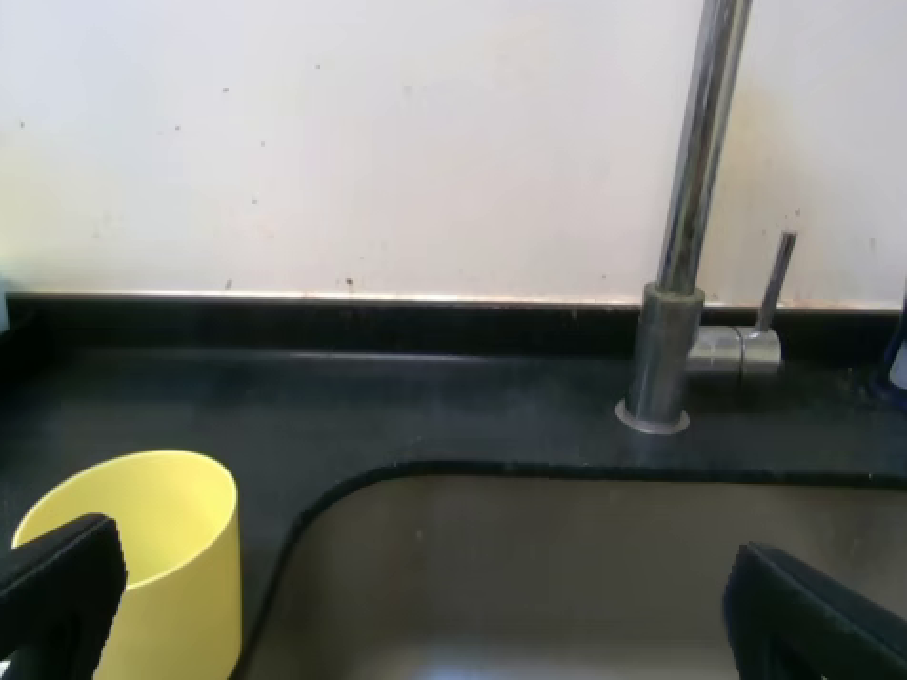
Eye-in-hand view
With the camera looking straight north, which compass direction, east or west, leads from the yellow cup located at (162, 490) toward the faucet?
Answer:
East.
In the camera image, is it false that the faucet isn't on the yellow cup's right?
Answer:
Yes.
